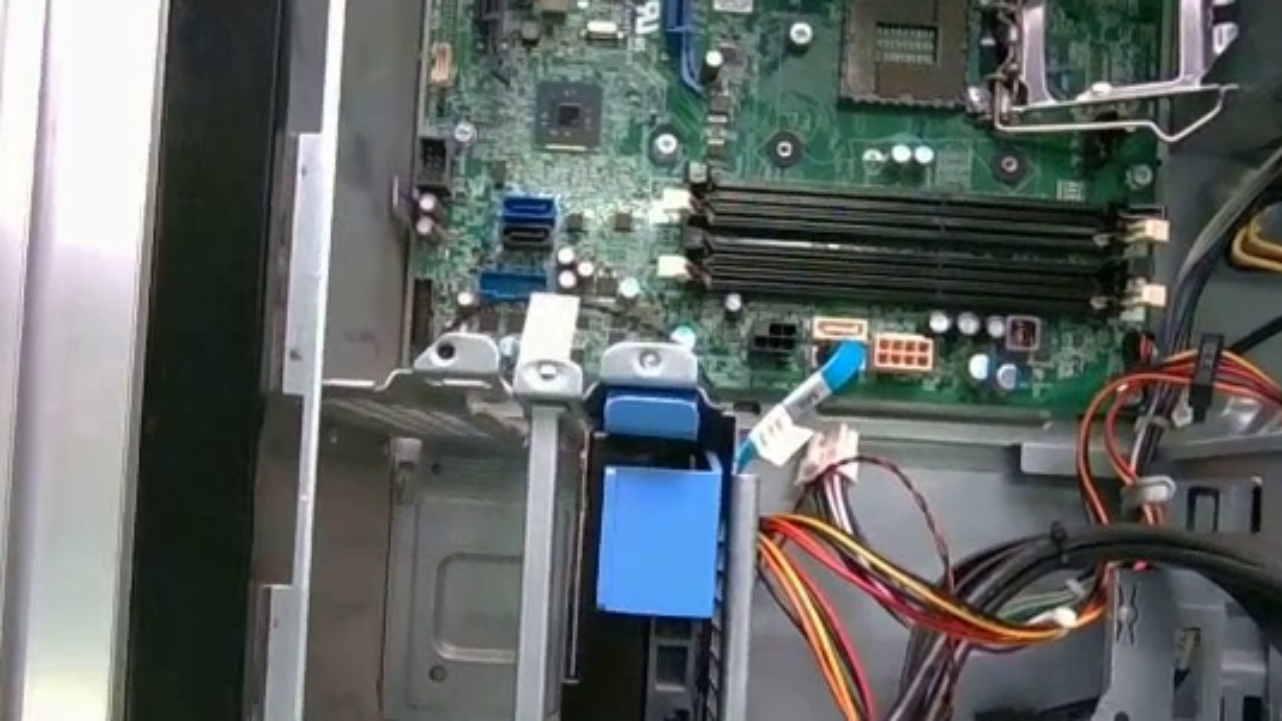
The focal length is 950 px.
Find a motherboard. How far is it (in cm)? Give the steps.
Position in the image: (703, 120)
Edge pixels: (424, 129), (1156, 163)
Size in the image = sqrt((1156 - 424)**2 + (163 - 129)**2) = 733 px
True size ~ 24.3 cm
Distance from the camera = focal length * true size / size in the image = 950 * 24.3 / 733 = 31.5 cm
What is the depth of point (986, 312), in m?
0.310
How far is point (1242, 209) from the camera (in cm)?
29.8
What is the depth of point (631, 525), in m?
0.169
